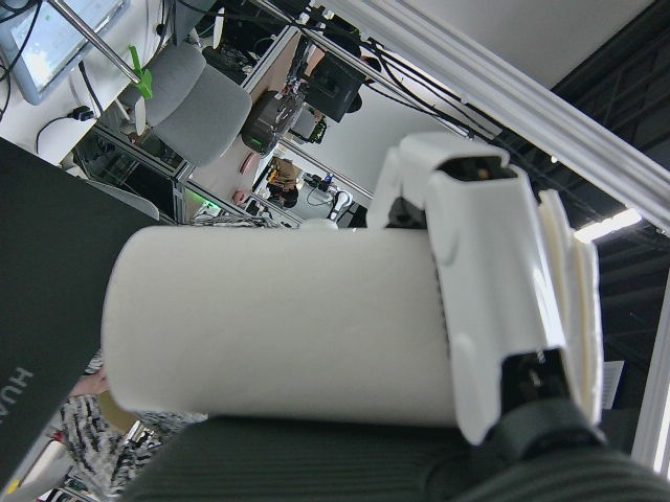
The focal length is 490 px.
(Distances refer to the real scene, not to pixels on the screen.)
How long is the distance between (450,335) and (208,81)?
2.08 metres

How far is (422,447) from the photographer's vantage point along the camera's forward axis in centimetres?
10.1

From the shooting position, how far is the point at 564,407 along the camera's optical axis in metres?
0.08

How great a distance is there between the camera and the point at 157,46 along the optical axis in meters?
1.22

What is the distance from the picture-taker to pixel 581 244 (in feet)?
0.34

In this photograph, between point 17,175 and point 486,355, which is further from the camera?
point 17,175

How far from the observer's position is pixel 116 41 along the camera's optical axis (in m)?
1.02

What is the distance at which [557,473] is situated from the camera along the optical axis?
0.234 feet

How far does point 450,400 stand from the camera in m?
0.10

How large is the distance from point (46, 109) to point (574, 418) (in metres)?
1.08

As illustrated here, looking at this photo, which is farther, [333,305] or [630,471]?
[333,305]

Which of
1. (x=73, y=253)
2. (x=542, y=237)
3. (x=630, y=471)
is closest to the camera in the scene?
(x=630, y=471)

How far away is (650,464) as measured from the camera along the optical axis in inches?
20.13

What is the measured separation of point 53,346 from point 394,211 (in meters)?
0.53

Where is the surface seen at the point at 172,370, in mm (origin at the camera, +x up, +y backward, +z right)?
(-26, -108, -37)

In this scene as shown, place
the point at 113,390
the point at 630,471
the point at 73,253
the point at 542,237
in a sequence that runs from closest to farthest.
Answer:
1. the point at 630,471
2. the point at 542,237
3. the point at 113,390
4. the point at 73,253

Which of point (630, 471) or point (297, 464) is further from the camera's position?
point (297, 464)

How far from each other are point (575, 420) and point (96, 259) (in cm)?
57.7

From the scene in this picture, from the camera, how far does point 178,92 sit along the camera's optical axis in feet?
6.23

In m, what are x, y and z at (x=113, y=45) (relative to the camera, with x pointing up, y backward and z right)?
(0.439, -1.015, -0.467)

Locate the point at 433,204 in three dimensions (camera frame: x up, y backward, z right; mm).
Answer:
(10, -99, 20)

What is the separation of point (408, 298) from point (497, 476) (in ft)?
0.13

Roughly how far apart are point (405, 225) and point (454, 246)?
34mm
